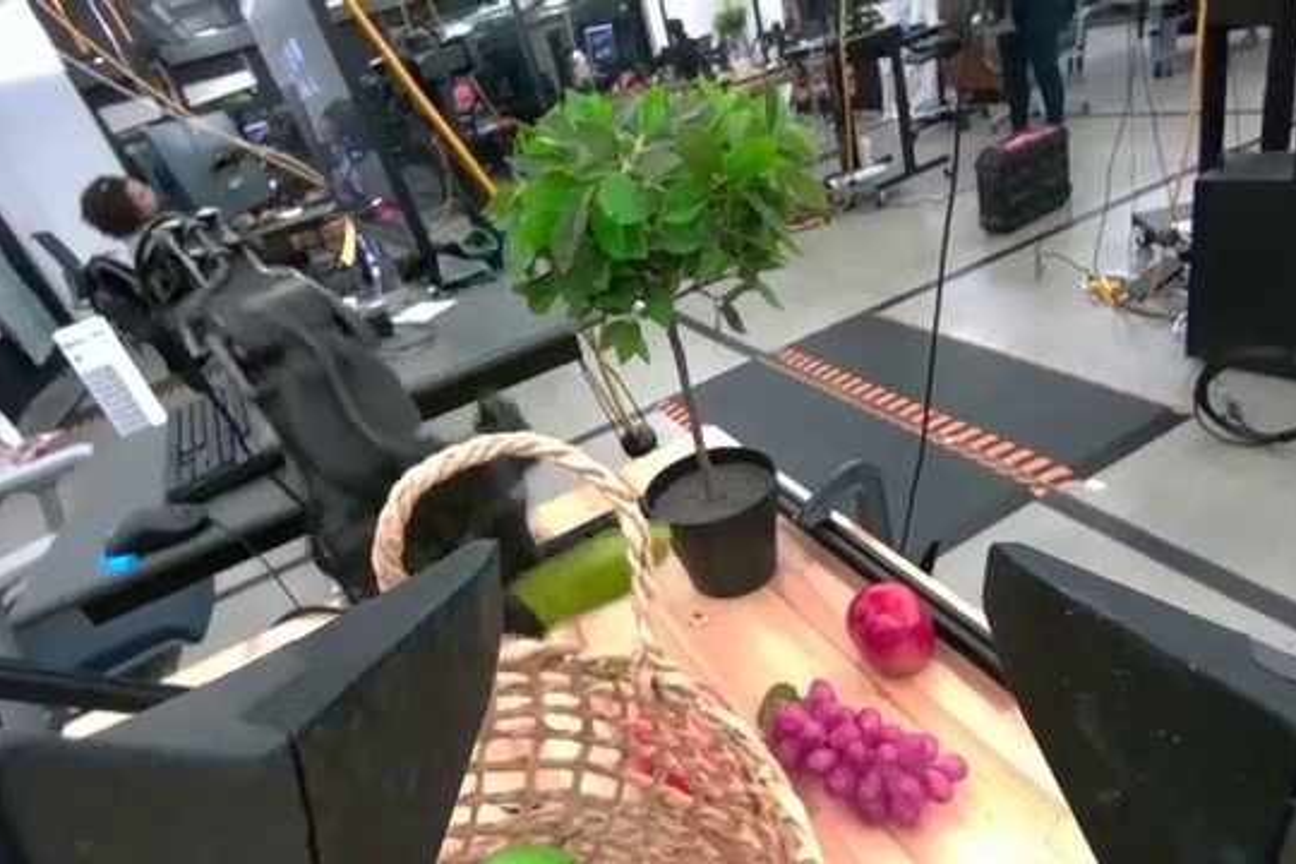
Question: What width must the gripper clear to close on the red apple near <889, 622>? Answer in centimetres. Just the number.
Answer: 5.9

